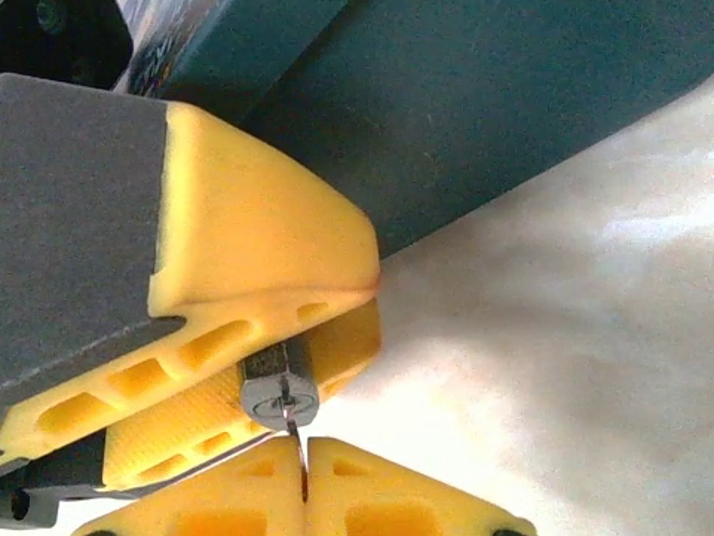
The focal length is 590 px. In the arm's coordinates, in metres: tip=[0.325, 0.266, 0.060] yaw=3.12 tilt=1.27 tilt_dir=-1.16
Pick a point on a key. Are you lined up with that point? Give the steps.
Key: pixel (300, 458)
Where the gripper would land if it went straight down: (304, 468)
Gap right in the image: about 0.009 m
Gap up in the image: about -0.002 m
Image right, in the arm's axes = (cos(yaw), sin(yaw)) = (cos(3.12), sin(3.12)) = (-1.000, 0.022)
Image up, in the arm's axes = (-sin(yaw), cos(yaw)) = (-0.022, -1.000)
Move = gap right * image right + gap up * image up = 0.009 * (-1.000, 0.022) + (-0.002) * (-0.022, -1.000) = (-0.009, 0.002) m
New position = tip + move = (0.325, 0.266) + (-0.009, 0.002) = (0.316, 0.268) m
Length of the move = sqrt((-0.009)^2 + 0.002^2) = 0.009 m
Lined up (within 0.02 m)? 0.009 < 0.02, so yes
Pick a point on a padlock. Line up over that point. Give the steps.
Padlock: pixel (281, 400)
Where the gripper would land if it went straight down: (304, 468)
Gap right in the image: about -0.003 m
Gap up in the image: about 0.012 m
Image right, in the arm's axes = (cos(yaw), sin(yaw)) = (cos(3.12), sin(3.12)) = (-1.000, 0.022)
Image up, in the arm's axes = (-sin(yaw), cos(yaw)) = (-0.022, -1.000)
Move = gap right * image right + gap up * image up = -0.003 * (-1.000, 0.022) + 0.012 * (-0.022, -1.000) = (0.003, -0.012) m
New position = tip + move = (0.325, 0.266) + (0.003, -0.012) = (0.328, 0.254) m
Length of the move = sqrt(0.003^2 + (-0.012)^2) = 0.012 m
Lined up before the move (within 0.02 m)? 0.012 < 0.02, so yes
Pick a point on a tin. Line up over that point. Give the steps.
Tin: pixel (493, 49)
Where the gripper would land if it went straight down: (304, 468)
Gap right in the image: about 0.047 m
Gap up in the image: about 0.061 m
Image right, in the arm's axes = (cos(yaw), sin(yaw)) = (cos(3.12), sin(3.12)) = (-1.000, 0.022)
Image up, in the arm's axes = (-sin(yaw), cos(yaw)) = (-0.022, -1.000)
Move = gap right * image right + gap up * image up = 0.047 * (-1.000, 0.022) + 0.061 * (-0.022, -1.000) = (-0.048, -0.060) m
New position = tip + move = (0.325, 0.266) + (-0.048, -0.060) = (0.277, 0.206) m
Length of the move = sqrt((-0.048)^2 + (-0.060)^2) = 0.077 m
Lined up before the move (within 0.02 m)? 0.077 >= 0.02, so no
